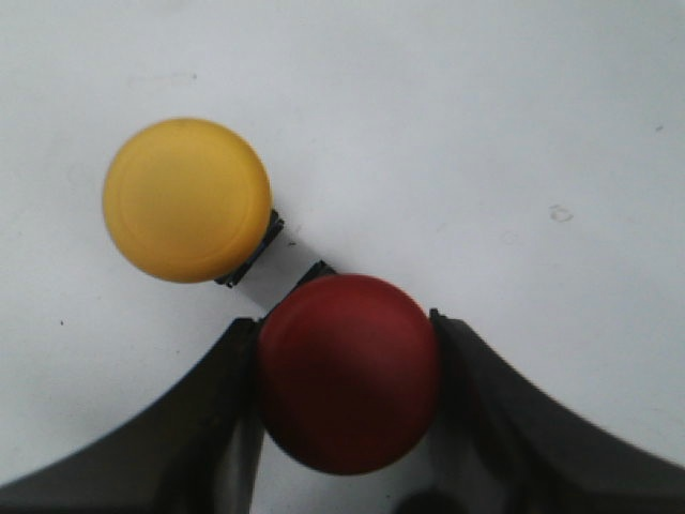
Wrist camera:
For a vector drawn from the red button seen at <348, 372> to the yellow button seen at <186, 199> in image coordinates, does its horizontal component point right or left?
Left
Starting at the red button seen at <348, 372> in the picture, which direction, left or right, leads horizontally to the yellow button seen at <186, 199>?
Left
